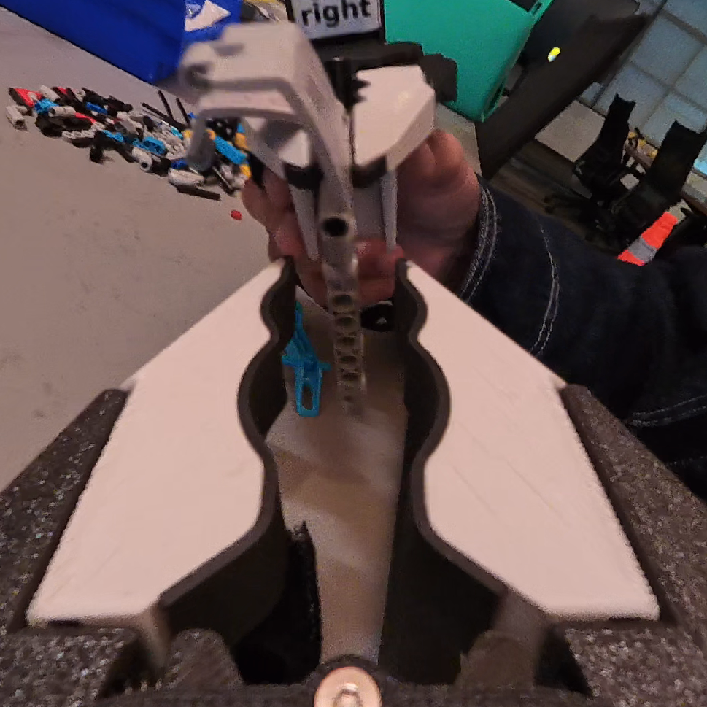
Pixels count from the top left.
What's the range from the camera to the slim grey perforated beam at pixel (347, 344)? Use m. No need to be exact.
0.17 meters.

Distance from camera to the small blue connector at pixel (300, 371): does it exceed 0.12 meters?
Yes.

Does point (503, 406) lie beyond 0.05 meters of the camera?
Yes.

In terms of distance to the camera, which is greater: point (568, 47) or point (607, 214)?
Point (607, 214).

Is the gap between the camera and point (242, 366) smaller than 0.06 meters?
No.

Can you tell me which is farther away, point (82, 356) or point (675, 419)?
Point (675, 419).

Would you say point (444, 672) sits under 0.079 meters away from the camera?
No.

Distance, the slim grey perforated beam at pixel (347, 344) to the small blue connector at pixel (300, 371)? Use m. No need to be exact.
0.13 meters.

